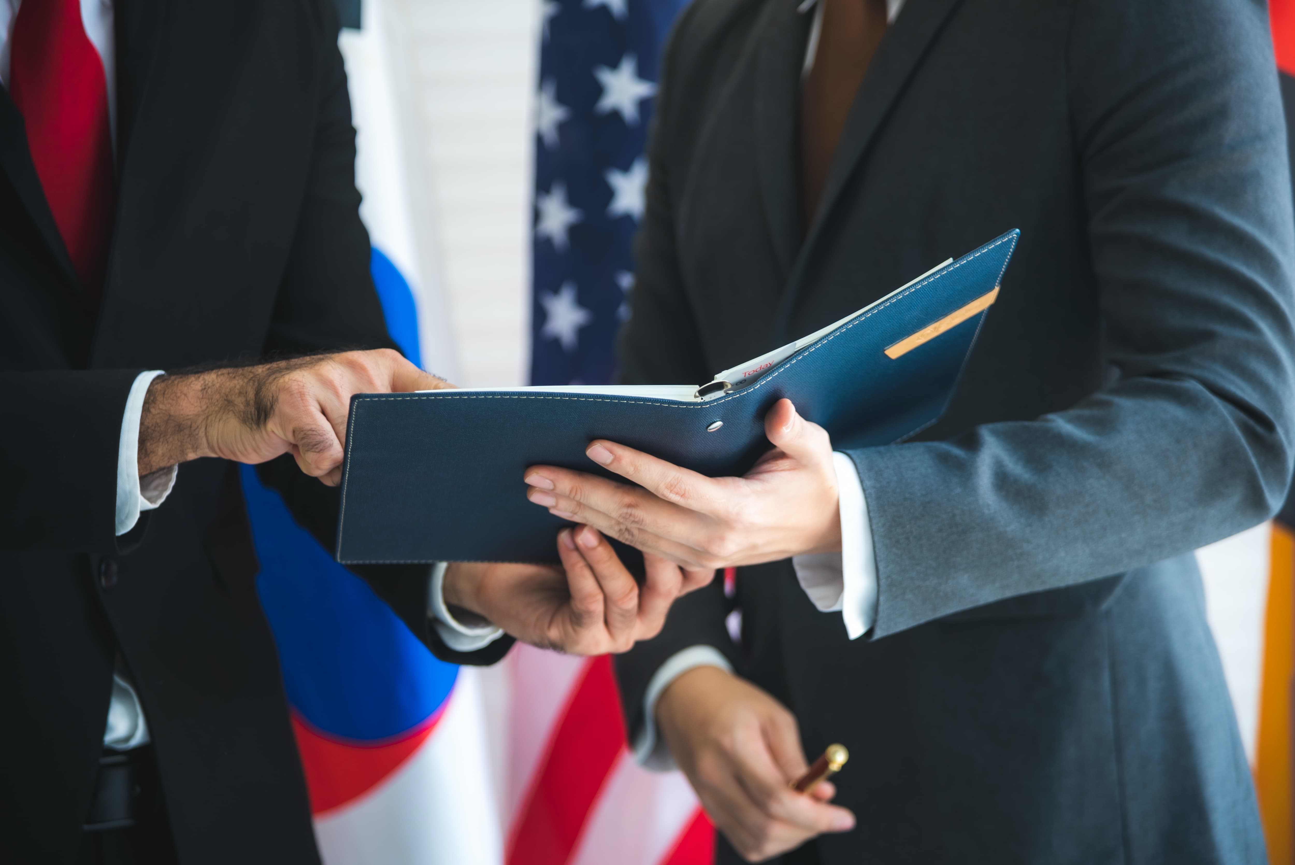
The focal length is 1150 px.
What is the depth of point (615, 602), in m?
0.805
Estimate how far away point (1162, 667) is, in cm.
84.5
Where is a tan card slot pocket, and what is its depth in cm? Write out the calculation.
Location: (942, 325)
Edges: (887, 356), (997, 294)
Apparent size = √((997 − 887)² + (356 − 294)²) = 126 px
Physical size ≈ 7.7 cm
Distance from the camera = focal length × physical size / apparent size = 1150 × 7.7 / 126 = 70.3 cm
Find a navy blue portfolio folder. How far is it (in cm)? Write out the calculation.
Location: (694, 427)
Edges: (342, 510), (995, 298)
Apparent size = √((995 − 342)² + (510 − 298)²) = 687 px
Physical size ≈ 39.2 cm
Distance from the camera = focal length × physical size / apparent size = 1150 × 39.2 / 687 = 65.6 cm
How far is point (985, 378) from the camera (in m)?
0.871
